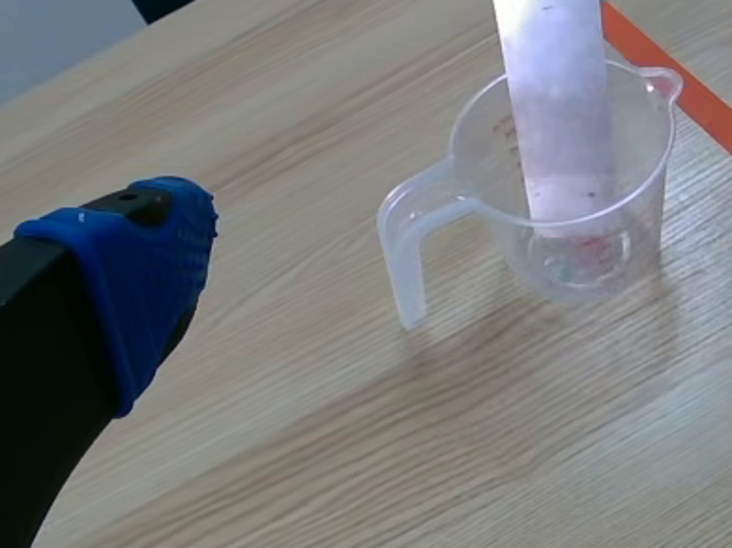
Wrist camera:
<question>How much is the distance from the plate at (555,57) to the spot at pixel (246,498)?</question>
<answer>9.7 inches</answer>
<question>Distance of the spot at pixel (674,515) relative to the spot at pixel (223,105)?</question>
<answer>15.3 inches</answer>
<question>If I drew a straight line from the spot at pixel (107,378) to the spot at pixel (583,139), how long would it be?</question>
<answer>10.5 inches</answer>
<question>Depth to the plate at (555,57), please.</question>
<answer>12.0 inches</answer>
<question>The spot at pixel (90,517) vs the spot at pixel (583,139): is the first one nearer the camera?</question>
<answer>no</answer>
